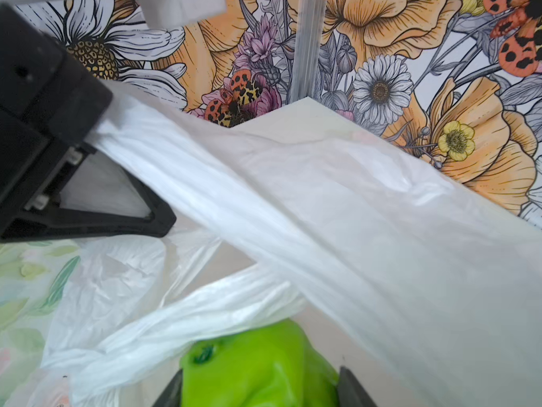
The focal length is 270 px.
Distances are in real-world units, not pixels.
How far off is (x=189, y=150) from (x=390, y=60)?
543 millimetres

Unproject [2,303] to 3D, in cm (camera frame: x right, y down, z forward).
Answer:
(-31.5, 10.9, 29.7)

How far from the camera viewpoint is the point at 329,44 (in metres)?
0.614

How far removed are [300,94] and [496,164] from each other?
430 mm

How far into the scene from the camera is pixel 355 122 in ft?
2.073

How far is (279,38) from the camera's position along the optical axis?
0.597 meters

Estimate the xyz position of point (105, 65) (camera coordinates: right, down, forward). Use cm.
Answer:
(-25.0, -19.2, 41.9)

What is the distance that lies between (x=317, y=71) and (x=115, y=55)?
1.408 ft

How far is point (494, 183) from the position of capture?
0.458 metres

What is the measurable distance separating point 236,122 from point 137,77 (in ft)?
0.757

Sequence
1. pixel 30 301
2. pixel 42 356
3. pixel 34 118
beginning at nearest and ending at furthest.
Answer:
pixel 34 118 < pixel 42 356 < pixel 30 301

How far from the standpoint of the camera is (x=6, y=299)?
0.984 ft

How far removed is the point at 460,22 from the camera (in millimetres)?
427

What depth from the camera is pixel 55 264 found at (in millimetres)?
333

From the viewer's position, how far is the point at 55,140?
0.087m

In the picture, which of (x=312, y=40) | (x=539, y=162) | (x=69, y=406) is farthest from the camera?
(x=312, y=40)

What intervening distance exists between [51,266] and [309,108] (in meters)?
0.548

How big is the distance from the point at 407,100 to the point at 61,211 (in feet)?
1.855

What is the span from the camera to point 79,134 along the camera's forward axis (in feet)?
0.285

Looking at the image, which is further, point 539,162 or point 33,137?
point 539,162

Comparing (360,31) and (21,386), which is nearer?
(21,386)

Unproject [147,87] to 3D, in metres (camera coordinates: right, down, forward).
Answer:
(-0.212, -0.182, 0.474)

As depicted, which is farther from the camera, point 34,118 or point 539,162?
point 539,162
